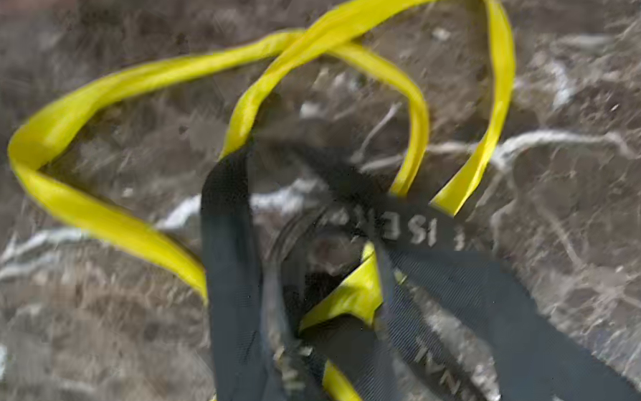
I want to know how far the surface at [443, 123] is from the camera.
The camera is 21.9 centimetres from the surface at [443, 123].
Work out whether the surface at [93, 357] or the surface at [611, 104] is the more distant one.
The surface at [93, 357] is the farther one.
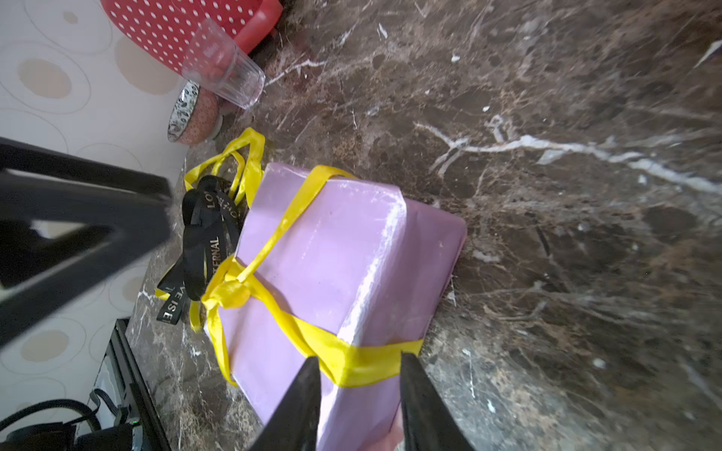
I want to know how far the surface at [500, 59] is from the camera.
The camera is 18.6 centimetres from the surface at [500, 59].
Work out whether the surface at [659, 426] or the surface at [273, 103] is the more distant one.
The surface at [273, 103] is the farther one.
